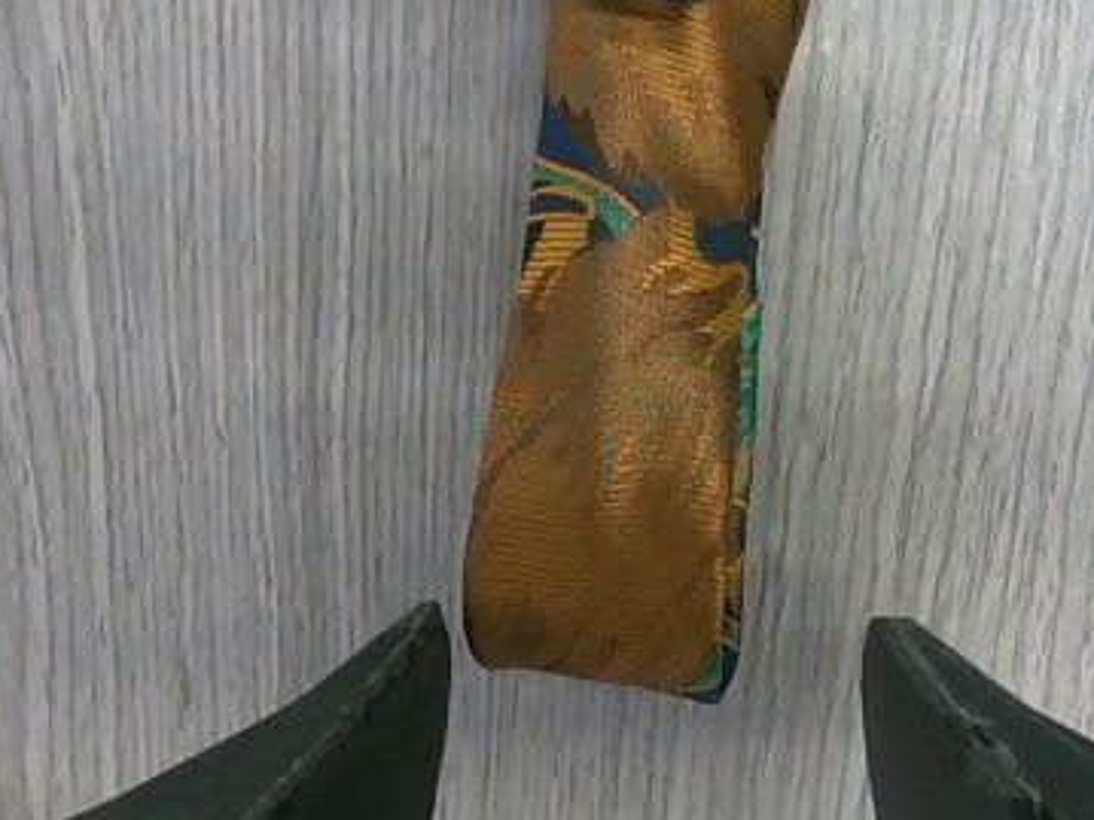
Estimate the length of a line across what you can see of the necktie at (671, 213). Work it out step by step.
True span ≈ 2.5 cm
Opposite edges: (530, 196), (757, 224)
Span in the image = sqrt((757 - 530)^2 + (224 - 196)^2) = 229 px
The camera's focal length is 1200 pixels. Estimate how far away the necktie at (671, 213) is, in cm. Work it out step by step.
Depth = focal length * true span / span in the image = 1200 * 2.5 / 229 = 13.1 cm
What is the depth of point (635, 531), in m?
0.130
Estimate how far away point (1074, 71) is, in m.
0.149
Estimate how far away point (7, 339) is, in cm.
16.7
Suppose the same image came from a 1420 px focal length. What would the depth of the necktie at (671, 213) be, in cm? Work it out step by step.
Depth = focal length * true span / span in the image = 1420 * 2.5 / 229 = 15.5 cm
